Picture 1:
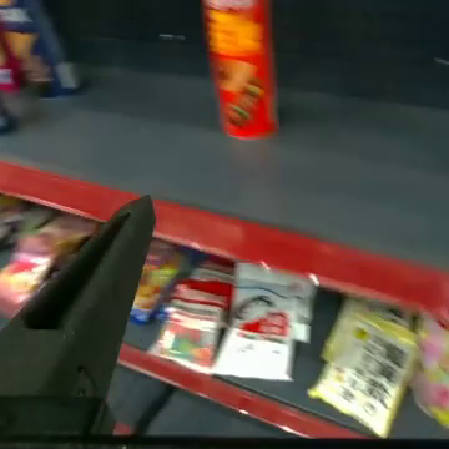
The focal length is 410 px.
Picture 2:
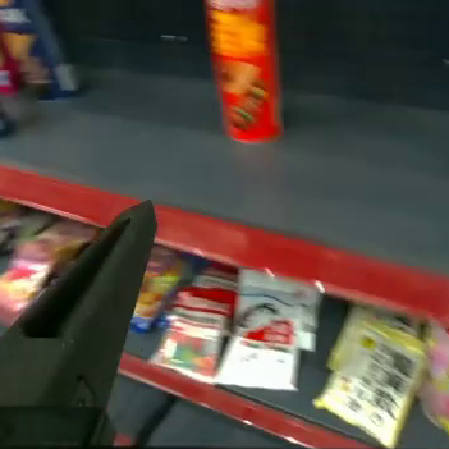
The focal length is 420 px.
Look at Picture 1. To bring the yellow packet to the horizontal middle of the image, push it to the left.
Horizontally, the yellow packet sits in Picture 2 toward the right.
